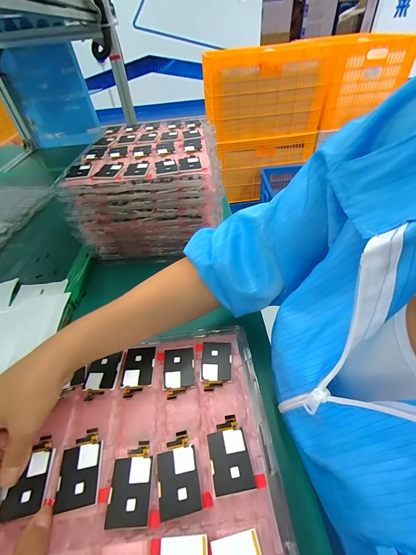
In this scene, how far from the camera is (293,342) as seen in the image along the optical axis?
0.756 feet

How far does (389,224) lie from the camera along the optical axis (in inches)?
5.70

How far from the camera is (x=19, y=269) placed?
18.51 inches

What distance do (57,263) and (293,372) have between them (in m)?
0.451

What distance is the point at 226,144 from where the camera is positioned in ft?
4.618

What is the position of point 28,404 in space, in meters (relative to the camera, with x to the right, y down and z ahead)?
(-0.150, 0.106, 0.211)

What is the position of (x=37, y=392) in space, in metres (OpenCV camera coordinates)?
(-0.146, 0.098, 0.216)

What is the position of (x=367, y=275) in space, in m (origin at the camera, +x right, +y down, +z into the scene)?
(0.087, -0.001, 0.139)

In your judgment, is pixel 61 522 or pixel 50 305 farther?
pixel 50 305

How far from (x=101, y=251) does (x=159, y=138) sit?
0.254 metres

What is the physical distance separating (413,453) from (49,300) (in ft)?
1.489

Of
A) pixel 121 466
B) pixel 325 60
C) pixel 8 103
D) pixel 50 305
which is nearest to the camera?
pixel 121 466

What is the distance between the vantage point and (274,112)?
131.6 cm

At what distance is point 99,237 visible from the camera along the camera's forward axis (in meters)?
0.446

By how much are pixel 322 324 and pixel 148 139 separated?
48.8 centimetres

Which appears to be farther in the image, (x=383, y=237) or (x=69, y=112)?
(x=69, y=112)

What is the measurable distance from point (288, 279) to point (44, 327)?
0.347 m

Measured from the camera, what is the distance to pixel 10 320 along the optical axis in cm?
37.1

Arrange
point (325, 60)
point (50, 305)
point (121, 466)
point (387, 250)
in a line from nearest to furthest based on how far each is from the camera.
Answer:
1. point (387, 250)
2. point (121, 466)
3. point (50, 305)
4. point (325, 60)

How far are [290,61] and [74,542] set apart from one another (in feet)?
5.316

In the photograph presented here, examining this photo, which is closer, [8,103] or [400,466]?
[400,466]

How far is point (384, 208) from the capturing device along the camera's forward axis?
159 mm

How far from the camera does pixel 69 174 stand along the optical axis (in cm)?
39.3
